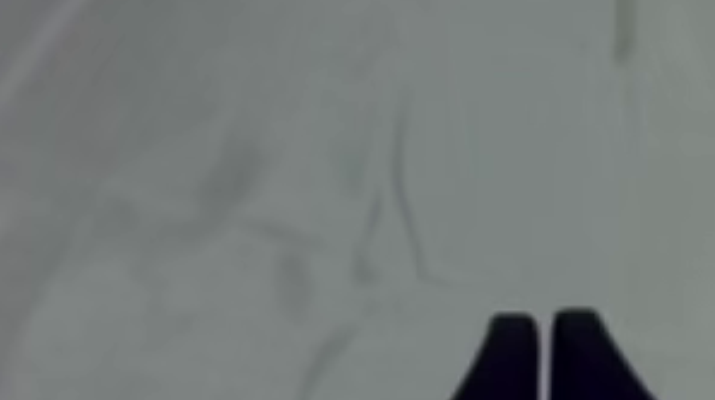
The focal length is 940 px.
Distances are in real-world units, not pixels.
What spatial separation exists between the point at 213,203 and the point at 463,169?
0.113 m

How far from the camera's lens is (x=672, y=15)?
529mm

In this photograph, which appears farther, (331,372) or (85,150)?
(85,150)

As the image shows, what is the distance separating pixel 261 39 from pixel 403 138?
0.094 meters

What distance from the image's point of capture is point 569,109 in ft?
1.484

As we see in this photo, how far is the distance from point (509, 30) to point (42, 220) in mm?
265

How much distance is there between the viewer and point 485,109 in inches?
17.49

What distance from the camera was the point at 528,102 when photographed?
17.84 inches

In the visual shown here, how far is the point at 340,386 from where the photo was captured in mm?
333

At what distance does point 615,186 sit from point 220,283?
187 mm

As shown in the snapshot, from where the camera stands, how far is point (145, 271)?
1.182ft

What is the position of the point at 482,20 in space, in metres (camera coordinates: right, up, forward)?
(0.066, 0.097, 0.494)

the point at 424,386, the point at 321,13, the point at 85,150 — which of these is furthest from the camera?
the point at 321,13

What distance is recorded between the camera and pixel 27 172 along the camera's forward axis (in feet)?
1.268

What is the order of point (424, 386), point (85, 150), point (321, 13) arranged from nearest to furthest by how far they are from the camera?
point (424, 386) → point (85, 150) → point (321, 13)

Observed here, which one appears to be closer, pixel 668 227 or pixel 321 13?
pixel 668 227

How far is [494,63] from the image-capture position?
18.48 inches

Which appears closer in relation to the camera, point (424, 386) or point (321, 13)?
point (424, 386)

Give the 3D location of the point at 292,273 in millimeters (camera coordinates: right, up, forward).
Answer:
(-26, -29, 365)

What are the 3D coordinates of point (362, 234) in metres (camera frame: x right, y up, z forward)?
(0.002, -0.014, 0.383)

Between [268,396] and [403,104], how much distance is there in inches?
6.67

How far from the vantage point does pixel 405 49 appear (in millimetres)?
468

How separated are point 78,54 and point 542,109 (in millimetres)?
230
